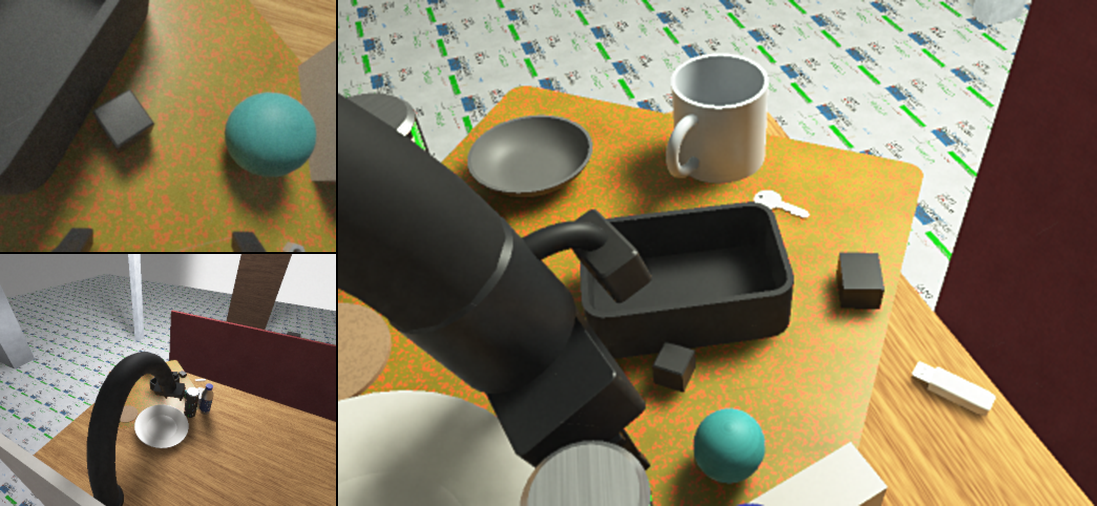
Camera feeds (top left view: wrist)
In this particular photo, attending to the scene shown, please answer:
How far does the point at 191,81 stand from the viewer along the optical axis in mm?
142

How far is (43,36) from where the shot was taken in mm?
131

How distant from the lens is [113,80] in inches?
5.27

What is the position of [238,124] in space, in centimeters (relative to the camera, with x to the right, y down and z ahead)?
(3.3, -0.1, 10.7)

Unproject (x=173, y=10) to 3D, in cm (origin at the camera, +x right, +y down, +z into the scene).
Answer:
(0.4, -7.8, 15.3)

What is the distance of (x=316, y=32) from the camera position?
0.557 feet

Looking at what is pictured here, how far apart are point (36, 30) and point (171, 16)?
8.2 cm

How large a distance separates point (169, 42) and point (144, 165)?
7.9 centimetres

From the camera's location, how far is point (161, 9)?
0.152 metres

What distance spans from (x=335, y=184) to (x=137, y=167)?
12.2cm

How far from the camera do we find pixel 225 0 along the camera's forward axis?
16.3cm

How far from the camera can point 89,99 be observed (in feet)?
0.382

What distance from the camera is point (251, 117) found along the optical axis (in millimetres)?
103

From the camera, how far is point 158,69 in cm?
14.0

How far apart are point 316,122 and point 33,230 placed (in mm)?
165

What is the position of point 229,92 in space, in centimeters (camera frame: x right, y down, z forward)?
(3.9, -2.1, 14.4)

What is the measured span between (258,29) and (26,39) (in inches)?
5.84
